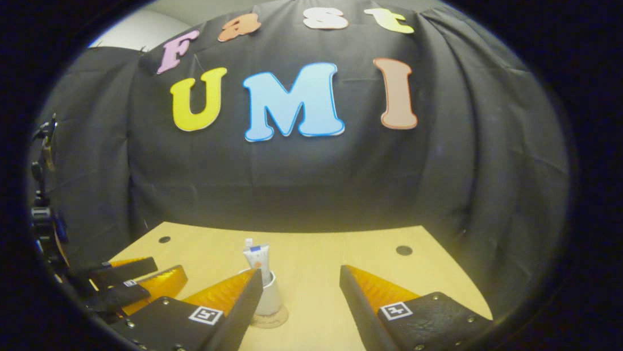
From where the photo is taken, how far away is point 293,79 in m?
0.58

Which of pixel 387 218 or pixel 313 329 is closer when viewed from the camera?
pixel 313 329

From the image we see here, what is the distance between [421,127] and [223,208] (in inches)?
33.39

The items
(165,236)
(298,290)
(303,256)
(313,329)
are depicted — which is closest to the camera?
(313,329)

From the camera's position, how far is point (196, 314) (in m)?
0.05

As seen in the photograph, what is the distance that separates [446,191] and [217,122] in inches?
37.10

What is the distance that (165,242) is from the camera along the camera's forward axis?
53.1 centimetres

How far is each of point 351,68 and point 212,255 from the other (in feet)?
2.76

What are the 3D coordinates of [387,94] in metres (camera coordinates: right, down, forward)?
(0.257, -0.314, 0.545)

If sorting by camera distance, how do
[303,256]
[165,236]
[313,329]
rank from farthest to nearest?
[165,236]
[303,256]
[313,329]

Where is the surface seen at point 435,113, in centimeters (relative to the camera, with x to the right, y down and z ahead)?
(45.5, -27.4, 54.5)

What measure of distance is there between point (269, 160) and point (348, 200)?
0.32 meters

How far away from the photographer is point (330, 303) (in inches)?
12.08

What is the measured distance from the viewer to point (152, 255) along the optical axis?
0.42 m

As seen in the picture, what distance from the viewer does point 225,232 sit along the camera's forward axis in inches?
24.94

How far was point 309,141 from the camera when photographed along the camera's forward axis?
61.8 centimetres

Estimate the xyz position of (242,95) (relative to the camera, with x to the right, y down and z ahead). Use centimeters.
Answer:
(-25.0, -35.7, 62.5)

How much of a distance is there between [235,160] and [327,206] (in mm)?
394

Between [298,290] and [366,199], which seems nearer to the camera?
[298,290]

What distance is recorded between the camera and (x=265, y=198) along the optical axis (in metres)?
0.68

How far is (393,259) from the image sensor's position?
443 millimetres

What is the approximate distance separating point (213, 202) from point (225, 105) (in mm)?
458

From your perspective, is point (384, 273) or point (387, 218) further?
point (387, 218)
